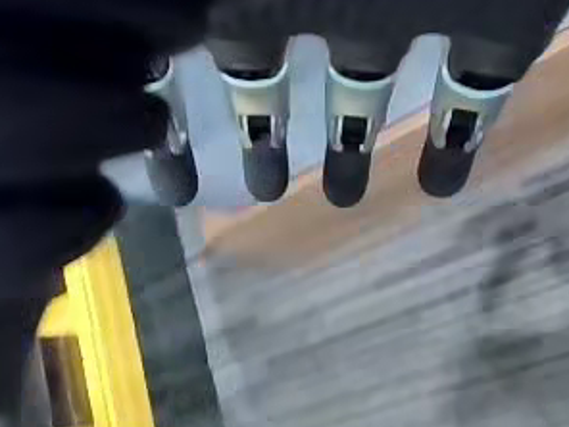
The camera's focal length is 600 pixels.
At what distance from the camera does the spot at pixel (170, 389) appear? Use cm. about 77.8 cm
How far away from the viewer does the spot at pixel (491, 147) sit? Use cm. about 56.6 cm
So how far away from us is the spot at pixel (393, 368) in this picture? Use cm. about 65.8 cm
If you stretched a string from the spot at pixel (170, 389) straight to the spot at pixel (439, 0), how long would it be? Use cm. about 76.0 cm
From this vantage point, how far off is the spot at pixel (494, 268)? Use cm. about 63.4 cm
Farther one, the spot at pixel (166, 276) or the spot at pixel (439, 0)? the spot at pixel (166, 276)
